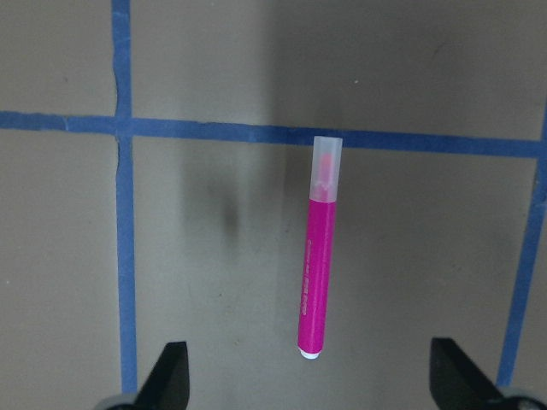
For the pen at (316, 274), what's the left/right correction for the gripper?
Right: 0.010 m.

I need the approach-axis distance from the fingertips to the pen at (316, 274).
0.059 m.

